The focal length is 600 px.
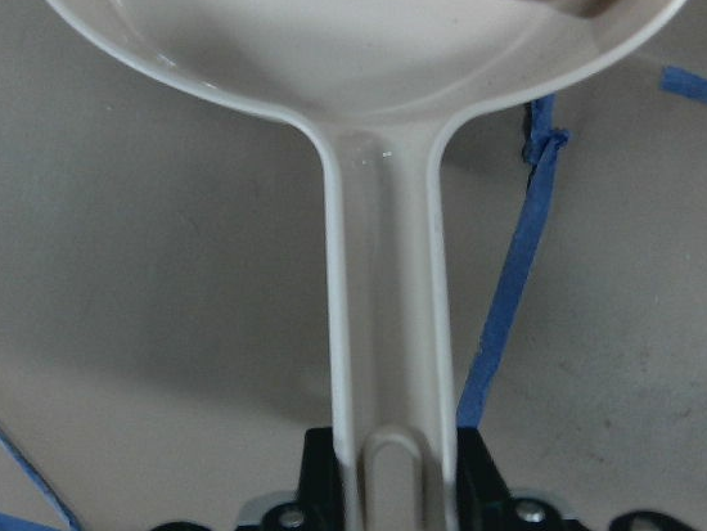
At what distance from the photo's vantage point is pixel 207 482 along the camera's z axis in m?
0.23

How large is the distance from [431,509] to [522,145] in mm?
151

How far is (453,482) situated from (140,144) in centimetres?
16.4

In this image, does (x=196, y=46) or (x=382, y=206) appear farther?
(x=196, y=46)

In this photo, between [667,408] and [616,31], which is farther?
[667,408]

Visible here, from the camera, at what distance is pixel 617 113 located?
22.5 centimetres

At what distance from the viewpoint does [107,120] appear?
0.726 feet

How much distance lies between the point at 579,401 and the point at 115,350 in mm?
181

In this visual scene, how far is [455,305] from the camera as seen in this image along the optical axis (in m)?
0.23

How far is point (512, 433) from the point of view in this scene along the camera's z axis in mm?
235

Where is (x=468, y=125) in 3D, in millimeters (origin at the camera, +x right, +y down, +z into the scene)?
(43, -53, 224)

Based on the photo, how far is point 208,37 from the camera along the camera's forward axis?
214 millimetres

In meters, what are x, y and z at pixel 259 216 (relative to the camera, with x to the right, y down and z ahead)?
(-0.036, -0.019, 0.226)

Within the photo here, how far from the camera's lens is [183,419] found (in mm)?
231

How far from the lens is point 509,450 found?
0.772 ft

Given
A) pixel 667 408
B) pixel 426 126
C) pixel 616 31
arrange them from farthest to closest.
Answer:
pixel 667 408
pixel 616 31
pixel 426 126

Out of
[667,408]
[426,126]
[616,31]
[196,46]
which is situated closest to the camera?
[426,126]

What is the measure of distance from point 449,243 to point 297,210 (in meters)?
0.06

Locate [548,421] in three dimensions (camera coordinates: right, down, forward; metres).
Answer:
(0.076, 0.061, 0.235)

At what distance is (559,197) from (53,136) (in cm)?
19.2

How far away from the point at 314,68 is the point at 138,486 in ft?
0.57

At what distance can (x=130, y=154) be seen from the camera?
222 mm

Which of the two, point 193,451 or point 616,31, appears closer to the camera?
point 616,31
